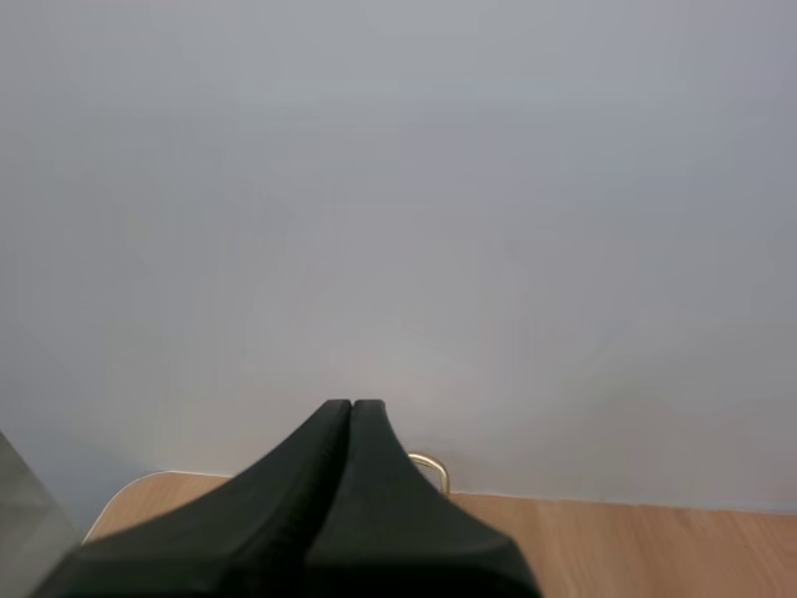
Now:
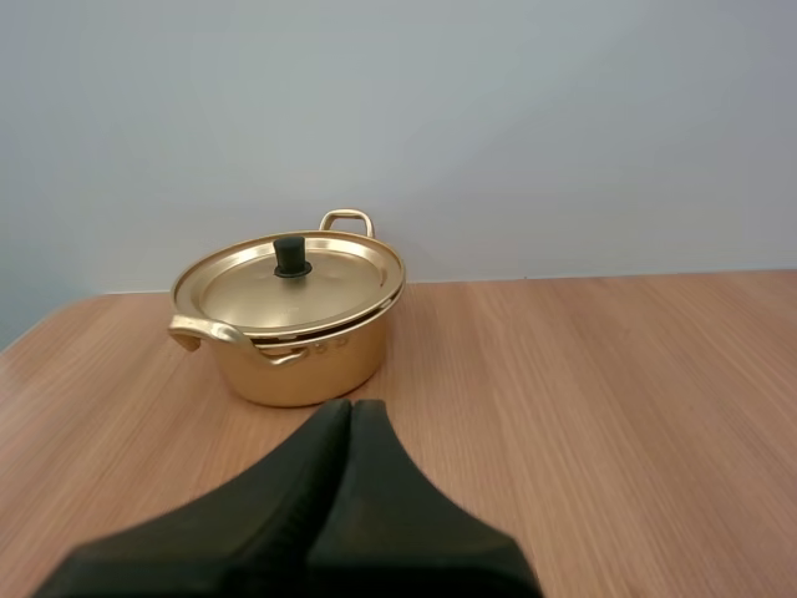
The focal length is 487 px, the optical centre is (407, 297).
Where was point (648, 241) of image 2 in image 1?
[741, 478]
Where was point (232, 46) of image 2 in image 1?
[309, 303]
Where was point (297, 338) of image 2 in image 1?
out of view
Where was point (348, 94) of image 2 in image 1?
[431, 348]
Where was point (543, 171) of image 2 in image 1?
[635, 419]
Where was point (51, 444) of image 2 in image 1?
out of view
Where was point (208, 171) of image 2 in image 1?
[276, 395]
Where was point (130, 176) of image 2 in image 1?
[196, 392]
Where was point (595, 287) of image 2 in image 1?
[676, 524]
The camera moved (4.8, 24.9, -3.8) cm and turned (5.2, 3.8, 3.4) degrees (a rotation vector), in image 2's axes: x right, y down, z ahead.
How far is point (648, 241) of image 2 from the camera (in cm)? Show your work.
Match in image 1: (741, 478)
Lens distortion: small
With the camera's turn undone = (741, 478) rotated by (-5.2, -3.8, -3.4) degrees = (718, 502)
Shift in y = 502 − 241 = 261 px
Pixels from centre = 502 − 297 = 205 px
Depth = (focal length × move down − pixels from centre × move ahead) ÷ shift = (487 × 24.9 − 205 × (-3.8)) ÷ 261 = (12126.3 − (-779)) ÷ 261 = 12905.3 ÷ 261 = 49.4 cm
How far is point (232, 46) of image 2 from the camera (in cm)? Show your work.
Match in image 1: (309, 303)
Lens distortion: small
With the camera's turn undone = (309, 303) rotated by (-5.2, -3.8, -3.4) degrees = (276, 355)
Shift in y = 355 − 46 = 309 px
Pixels from centre = 355 − 297 = 58 px
Depth = (focal length × move down − pixels from centre × move ahead) ÷ shift = (487 × 24.9 − 58 × (-3.8)) ÷ 309 = (12126.3 − (-220.4)) ÷ 309 = 12346.7 ÷ 309 = 40.0 cm
